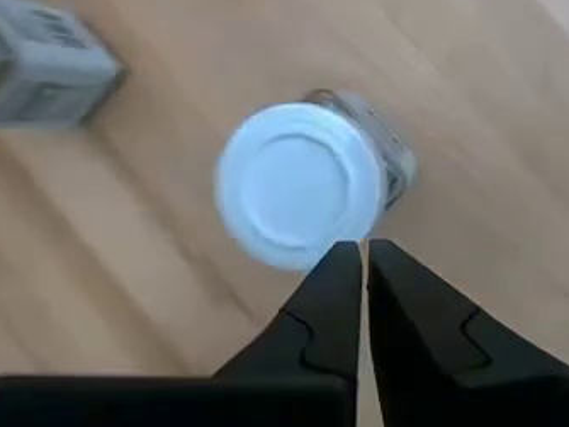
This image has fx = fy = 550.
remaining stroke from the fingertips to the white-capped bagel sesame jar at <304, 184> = 41 mm
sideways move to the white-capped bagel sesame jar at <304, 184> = Left: 12 mm
